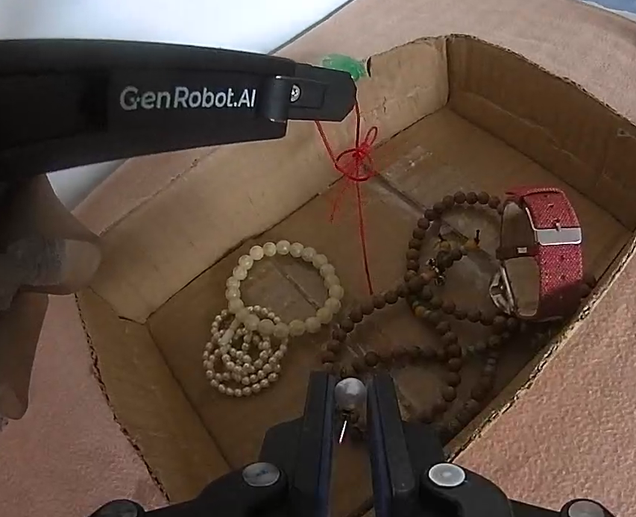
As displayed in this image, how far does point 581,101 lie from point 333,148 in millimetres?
146

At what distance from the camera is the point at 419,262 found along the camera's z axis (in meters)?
0.233

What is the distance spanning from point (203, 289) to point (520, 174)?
0.642 feet

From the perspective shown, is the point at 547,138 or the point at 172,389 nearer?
the point at 172,389

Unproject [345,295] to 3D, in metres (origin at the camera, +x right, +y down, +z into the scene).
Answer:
(0.014, 0.019, 0.231)

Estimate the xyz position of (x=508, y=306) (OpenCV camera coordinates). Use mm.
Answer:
(86, 21, 193)

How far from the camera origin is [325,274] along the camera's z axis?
0.778 feet

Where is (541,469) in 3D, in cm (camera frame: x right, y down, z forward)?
(9.5, 9.1, 16.5)

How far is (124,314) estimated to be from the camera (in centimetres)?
23.3

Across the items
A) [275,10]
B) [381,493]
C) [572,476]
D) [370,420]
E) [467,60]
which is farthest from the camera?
[275,10]

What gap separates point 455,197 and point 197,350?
160 mm

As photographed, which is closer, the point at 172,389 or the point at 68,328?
the point at 172,389

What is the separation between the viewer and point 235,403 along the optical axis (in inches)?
8.26

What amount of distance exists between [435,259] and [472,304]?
30mm

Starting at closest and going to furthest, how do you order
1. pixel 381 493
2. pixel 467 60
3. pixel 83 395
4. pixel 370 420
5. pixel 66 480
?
pixel 381 493
pixel 370 420
pixel 66 480
pixel 83 395
pixel 467 60

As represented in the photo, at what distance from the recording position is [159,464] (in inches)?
5.70

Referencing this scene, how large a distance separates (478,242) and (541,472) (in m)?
0.120

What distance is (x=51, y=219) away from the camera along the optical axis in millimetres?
99

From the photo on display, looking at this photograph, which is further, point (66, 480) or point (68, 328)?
point (68, 328)

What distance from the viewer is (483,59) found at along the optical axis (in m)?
0.247

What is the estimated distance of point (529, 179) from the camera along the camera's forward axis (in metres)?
0.248

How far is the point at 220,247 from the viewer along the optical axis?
25.5 cm
